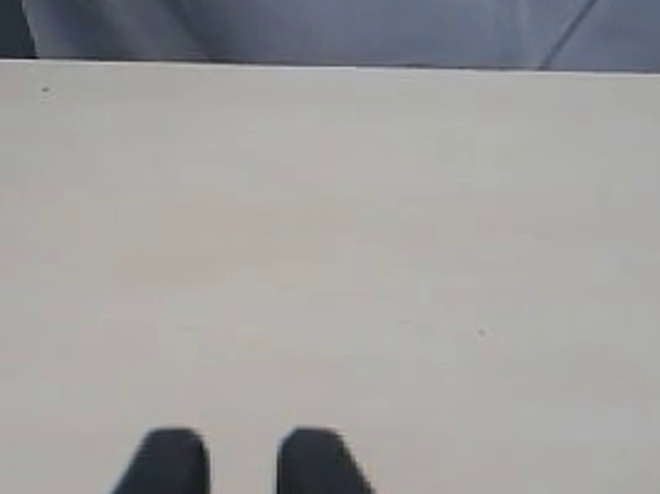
The surface at x=50, y=324 — depth? Give it in m. Answer in JSON.
=> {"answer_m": 0.459}
The surface at x=181, y=487 and the surface at x=174, y=184: which one is nearer to the camera? Answer in JSON.
=> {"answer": "surface at x=181, y=487"}
Say the depth of the surface at x=119, y=322. Give it in m. Answer in JSON.
=> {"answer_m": 0.462}
